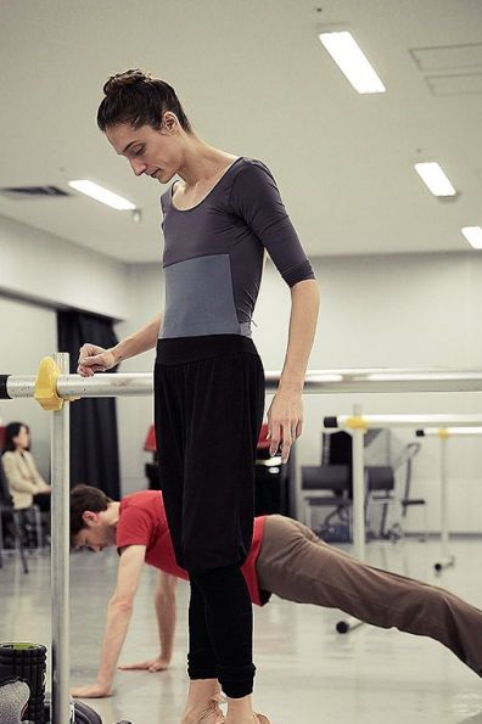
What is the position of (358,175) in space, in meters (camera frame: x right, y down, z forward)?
(0.85, -1.34, 8.67)

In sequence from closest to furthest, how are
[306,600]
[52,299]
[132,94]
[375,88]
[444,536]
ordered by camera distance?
[132,94] → [306,600] → [375,88] → [444,536] → [52,299]

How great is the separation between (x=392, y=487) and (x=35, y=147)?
4944 mm

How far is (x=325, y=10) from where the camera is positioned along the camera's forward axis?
17.2 ft

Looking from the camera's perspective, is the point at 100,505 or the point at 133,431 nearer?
the point at 100,505

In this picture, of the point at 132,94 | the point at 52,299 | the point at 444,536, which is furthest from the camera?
the point at 52,299

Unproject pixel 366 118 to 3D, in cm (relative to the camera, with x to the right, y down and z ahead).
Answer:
(74, -143, 705)

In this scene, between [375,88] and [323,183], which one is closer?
[375,88]

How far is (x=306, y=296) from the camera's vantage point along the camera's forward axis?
83.2 inches

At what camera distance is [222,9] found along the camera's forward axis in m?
5.25

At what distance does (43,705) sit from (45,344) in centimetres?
931

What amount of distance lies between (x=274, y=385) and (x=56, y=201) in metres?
7.48

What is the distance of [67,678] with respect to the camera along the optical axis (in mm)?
2452

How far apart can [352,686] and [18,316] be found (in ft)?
25.8

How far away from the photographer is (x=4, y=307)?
1075 cm

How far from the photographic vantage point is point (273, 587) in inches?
129

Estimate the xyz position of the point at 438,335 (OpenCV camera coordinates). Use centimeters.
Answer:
(200, -27, 1211)

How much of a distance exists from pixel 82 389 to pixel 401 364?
9.97m

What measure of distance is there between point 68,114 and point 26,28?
4.86 ft

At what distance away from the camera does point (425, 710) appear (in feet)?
10.9

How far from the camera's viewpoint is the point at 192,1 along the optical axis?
16.9ft

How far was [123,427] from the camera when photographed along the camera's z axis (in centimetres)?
1281
